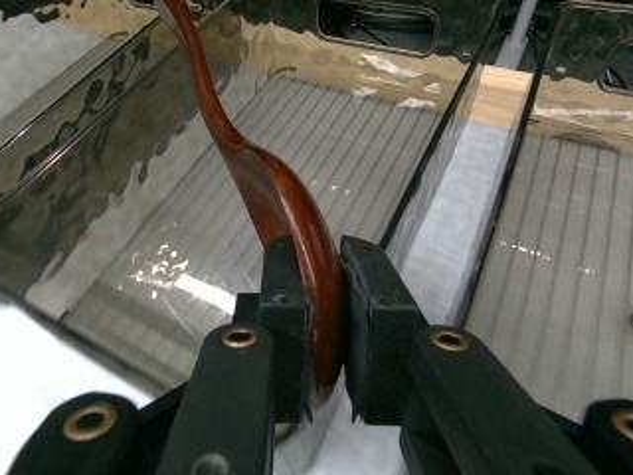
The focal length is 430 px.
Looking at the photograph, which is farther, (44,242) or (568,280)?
(568,280)

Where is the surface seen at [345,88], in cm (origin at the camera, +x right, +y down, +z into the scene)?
(2.0, -11.0, 32.0)

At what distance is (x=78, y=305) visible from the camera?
8.81 inches

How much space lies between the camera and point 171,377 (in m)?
0.20

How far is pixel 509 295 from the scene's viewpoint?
0.22m

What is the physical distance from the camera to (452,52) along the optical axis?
0.917 ft

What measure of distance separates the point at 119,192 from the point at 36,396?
11.1 cm

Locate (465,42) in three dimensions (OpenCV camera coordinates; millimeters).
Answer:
(91, -119, 272)

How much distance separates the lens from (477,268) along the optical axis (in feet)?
0.48

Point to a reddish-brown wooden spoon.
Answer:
(254, 169)

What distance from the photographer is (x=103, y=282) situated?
0.23 meters

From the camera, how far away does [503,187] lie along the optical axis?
0.553 ft

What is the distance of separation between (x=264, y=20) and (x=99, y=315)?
0.23 meters

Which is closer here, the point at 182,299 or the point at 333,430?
the point at 333,430

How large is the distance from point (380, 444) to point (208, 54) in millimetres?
234

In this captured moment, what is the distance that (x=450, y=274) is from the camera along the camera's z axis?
22.6 cm

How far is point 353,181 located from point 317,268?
186mm

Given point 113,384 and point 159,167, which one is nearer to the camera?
point 113,384
